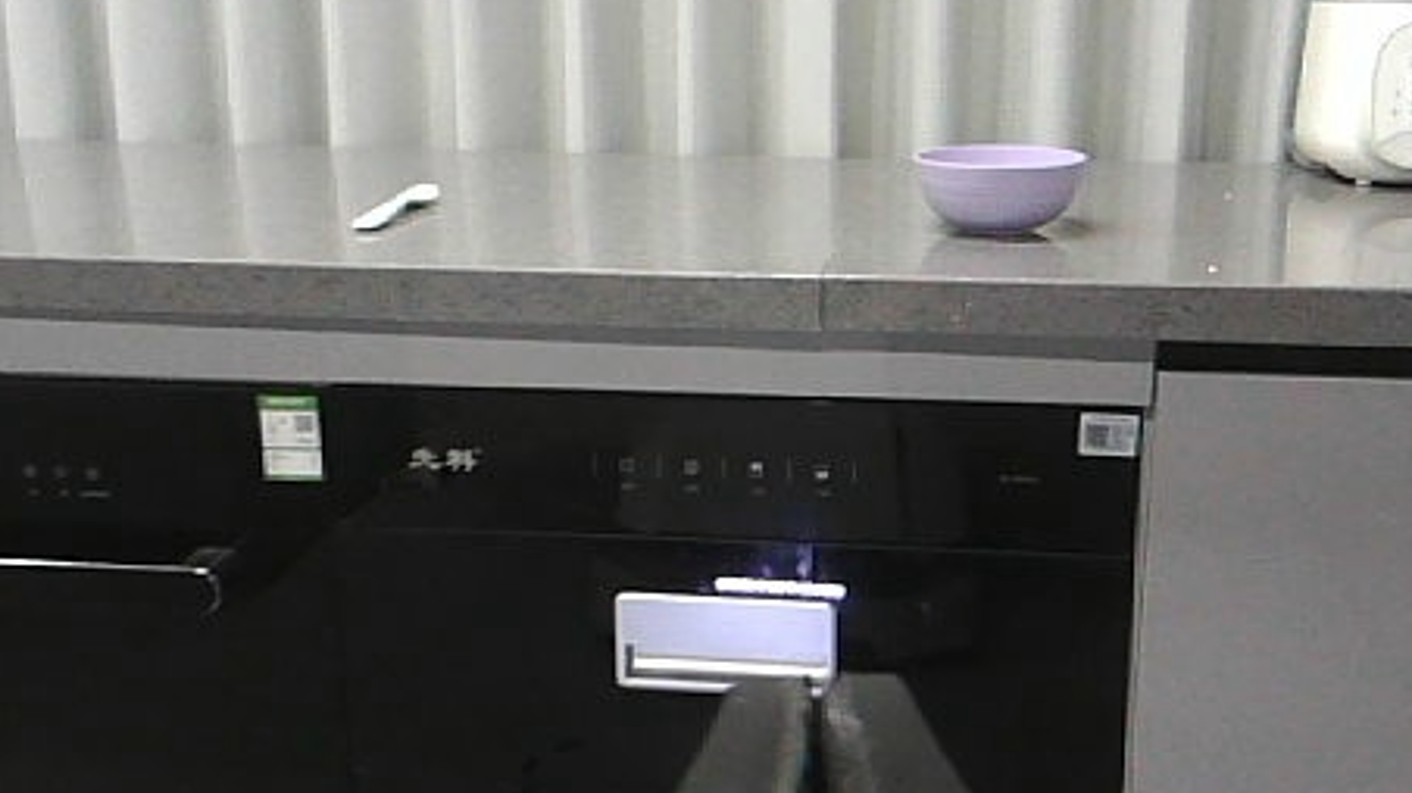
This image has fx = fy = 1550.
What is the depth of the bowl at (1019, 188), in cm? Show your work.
True span ≈ 11.7 cm
Edge pixels: (923, 188), (1076, 188)
Span in pixels = 1076 - 923 = 153 px
Distance from the camera = focal length · true span / span in pixels = 1550 · 11.7 / 153 = 118.5 cm
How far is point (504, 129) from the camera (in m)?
1.692
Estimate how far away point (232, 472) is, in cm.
113.4
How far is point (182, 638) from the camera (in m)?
1.171
